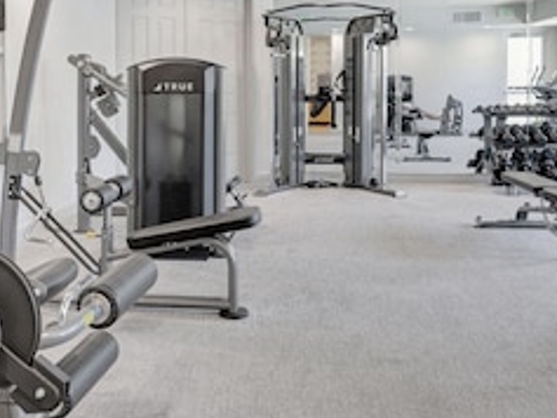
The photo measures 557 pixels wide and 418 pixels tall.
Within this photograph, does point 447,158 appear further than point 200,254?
Yes

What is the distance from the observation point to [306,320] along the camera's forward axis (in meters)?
3.75

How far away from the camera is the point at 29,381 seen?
1583 mm

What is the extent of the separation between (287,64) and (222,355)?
16.8 feet

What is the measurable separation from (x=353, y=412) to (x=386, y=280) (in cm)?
182

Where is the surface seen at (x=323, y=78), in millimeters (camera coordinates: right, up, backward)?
(589, 1792, -10157)

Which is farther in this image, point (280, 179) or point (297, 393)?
point (280, 179)

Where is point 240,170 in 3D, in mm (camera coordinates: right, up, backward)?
(-448, 465, -8618)

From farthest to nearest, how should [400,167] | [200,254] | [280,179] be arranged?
[400,167] → [280,179] → [200,254]

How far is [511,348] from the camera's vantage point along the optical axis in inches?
136

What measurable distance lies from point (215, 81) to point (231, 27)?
3.63m

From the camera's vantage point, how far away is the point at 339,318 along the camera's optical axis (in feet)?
12.5

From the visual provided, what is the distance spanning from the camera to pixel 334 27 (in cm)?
927

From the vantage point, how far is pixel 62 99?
20.1 ft

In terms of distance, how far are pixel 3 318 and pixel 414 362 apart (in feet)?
6.70

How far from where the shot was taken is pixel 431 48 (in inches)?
371

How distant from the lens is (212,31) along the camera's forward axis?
8226mm

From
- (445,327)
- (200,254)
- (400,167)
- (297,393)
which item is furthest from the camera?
(400,167)

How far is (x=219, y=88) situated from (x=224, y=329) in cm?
197

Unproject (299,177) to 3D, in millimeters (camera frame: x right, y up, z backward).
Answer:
(210, 370, -8254)

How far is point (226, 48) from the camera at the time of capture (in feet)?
27.4

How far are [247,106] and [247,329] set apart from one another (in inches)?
206

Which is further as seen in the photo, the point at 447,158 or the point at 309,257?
the point at 447,158
